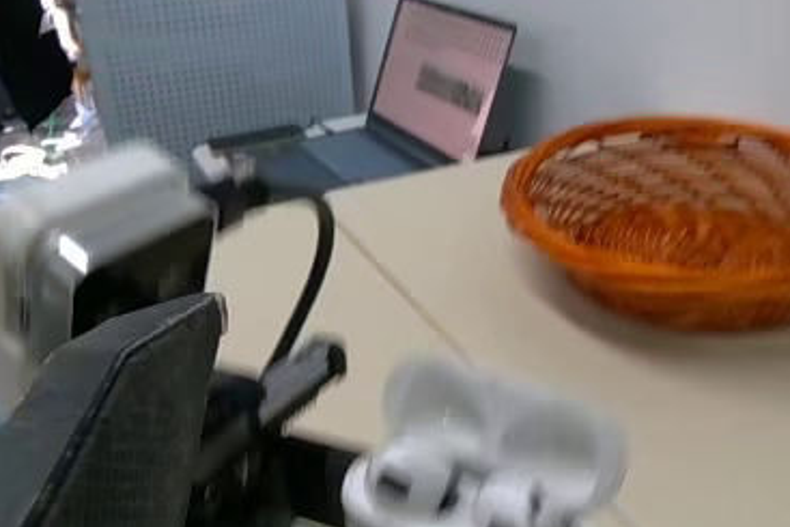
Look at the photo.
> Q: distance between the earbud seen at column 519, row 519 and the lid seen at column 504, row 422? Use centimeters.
roughly 1.9 centimeters
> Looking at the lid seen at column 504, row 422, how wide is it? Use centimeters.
roughly 1.8 centimeters
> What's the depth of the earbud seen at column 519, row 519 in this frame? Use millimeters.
roughly 157 millimeters
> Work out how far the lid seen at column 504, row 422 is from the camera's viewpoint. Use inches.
roughly 6.5 inches
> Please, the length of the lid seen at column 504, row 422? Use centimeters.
roughly 5.4 centimeters
